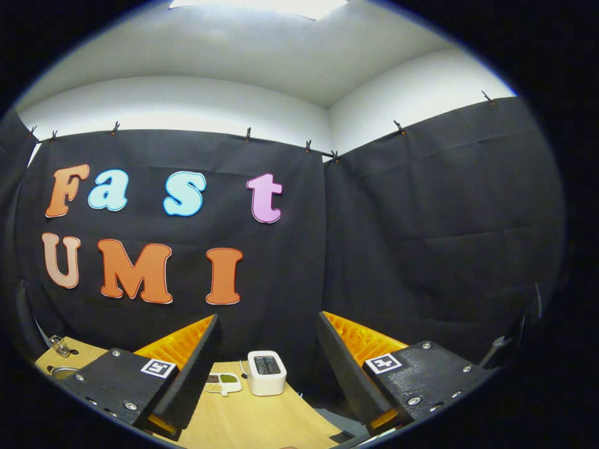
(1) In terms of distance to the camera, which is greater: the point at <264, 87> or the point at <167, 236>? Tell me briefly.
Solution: The point at <264, 87>.
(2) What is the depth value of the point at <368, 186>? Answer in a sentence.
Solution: That's 0.894 meters.
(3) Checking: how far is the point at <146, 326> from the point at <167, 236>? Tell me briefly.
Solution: Approximately 0.481 meters.
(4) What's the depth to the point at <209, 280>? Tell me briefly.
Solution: Approximately 0.754 meters.
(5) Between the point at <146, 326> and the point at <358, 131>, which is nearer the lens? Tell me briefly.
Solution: Looks like the point at <146, 326>.
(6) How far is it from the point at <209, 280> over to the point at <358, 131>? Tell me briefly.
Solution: Roughly 1.542 meters in a straight line.
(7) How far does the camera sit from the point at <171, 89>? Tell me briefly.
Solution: Roughly 1.044 meters from the viewpoint.
